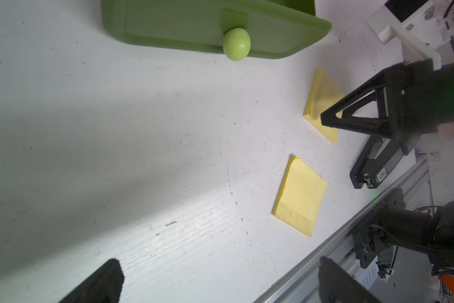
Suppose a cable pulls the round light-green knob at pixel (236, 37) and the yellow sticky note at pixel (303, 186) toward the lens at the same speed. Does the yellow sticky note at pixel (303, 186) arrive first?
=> No.
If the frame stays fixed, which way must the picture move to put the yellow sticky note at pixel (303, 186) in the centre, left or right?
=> Left.
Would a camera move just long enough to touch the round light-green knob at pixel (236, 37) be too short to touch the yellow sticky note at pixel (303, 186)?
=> Yes.
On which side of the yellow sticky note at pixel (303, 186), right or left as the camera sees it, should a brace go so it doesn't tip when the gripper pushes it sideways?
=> Right.
